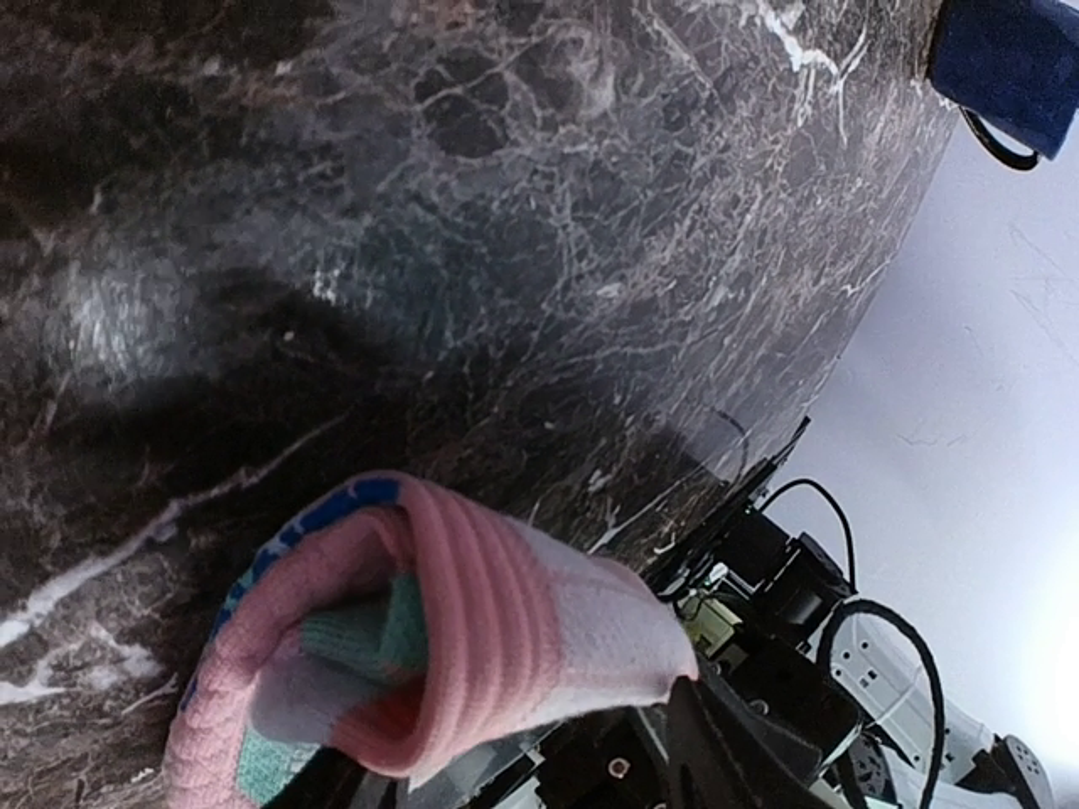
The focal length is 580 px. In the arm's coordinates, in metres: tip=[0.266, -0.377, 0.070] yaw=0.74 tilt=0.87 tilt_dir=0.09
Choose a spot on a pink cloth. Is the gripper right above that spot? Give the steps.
Pink cloth: pixel (545, 632)
Going straight down, the gripper lands at: (357, 517)
Offset right in the picture: about 0.006 m
Offset up in the picture: about 0.029 m (measured parallel to the ground, though from here the point appears below the landing spot)
Picture right, in the arm's axes = (cos(yaw), sin(yaw)) = (cos(0.74), sin(0.74)) = (0.738, 0.674)
Picture up, in the arm's axes = (-sin(yaw), cos(yaw)) = (-0.674, 0.738)
Move = offset right * picture right + offset up * picture up = 0.006 * (0.738, 0.674) + 0.029 * (-0.674, 0.738) = (-0.015, 0.025) m
Target = tip + move = (0.266, -0.377) + (-0.015, 0.025) = (0.251, -0.352) m
Distance to move = sqrt((-0.015)^2 + 0.025^2) = 0.029 m
Lined up (within 0.02 m)? 0.029 >= 0.02, so no
